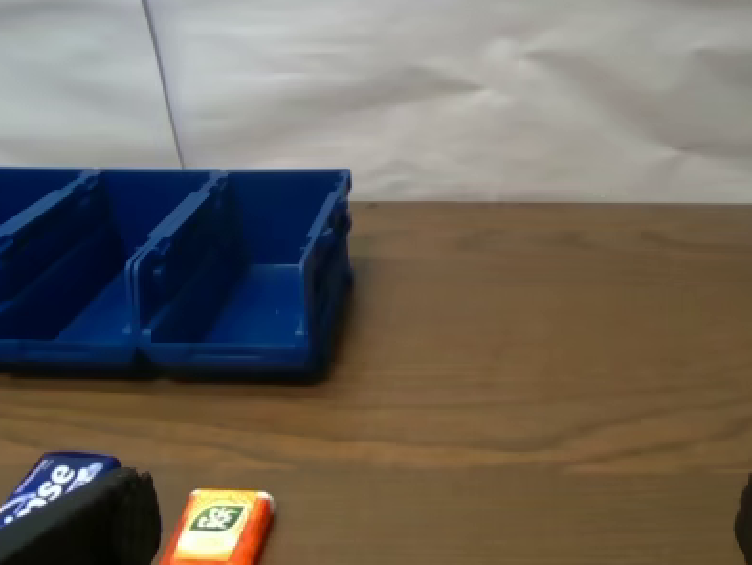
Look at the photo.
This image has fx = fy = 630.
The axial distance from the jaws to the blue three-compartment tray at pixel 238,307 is 313 mm.
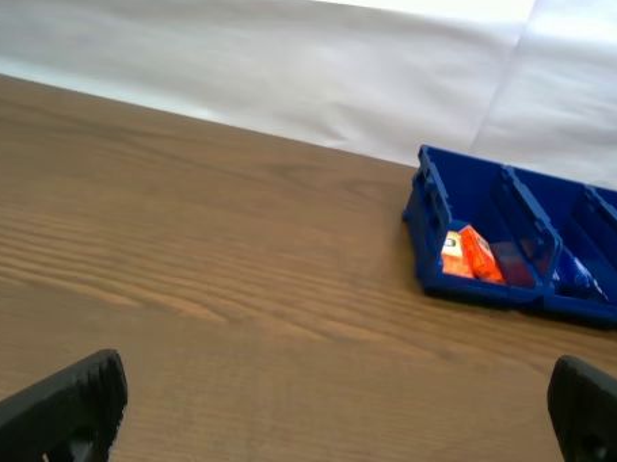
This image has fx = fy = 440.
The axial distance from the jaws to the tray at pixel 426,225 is 298 mm.
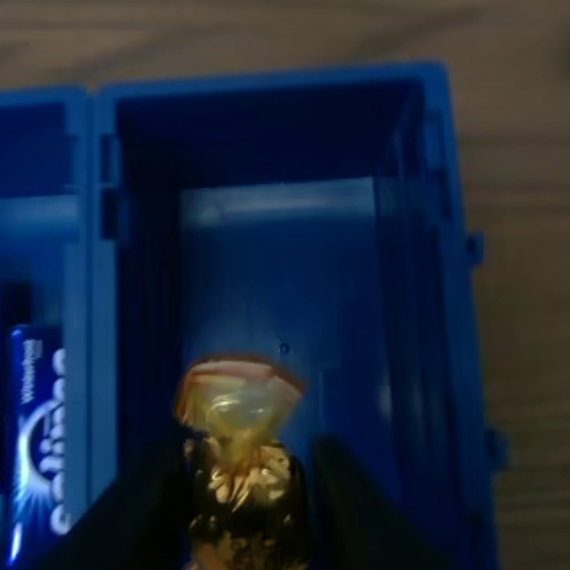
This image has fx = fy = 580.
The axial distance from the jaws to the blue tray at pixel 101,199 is 73 mm.
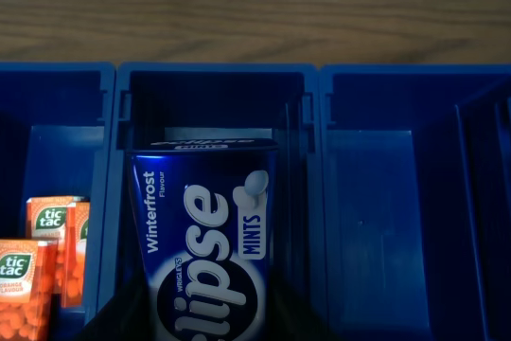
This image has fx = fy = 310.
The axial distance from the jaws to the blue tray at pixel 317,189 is 48 mm.
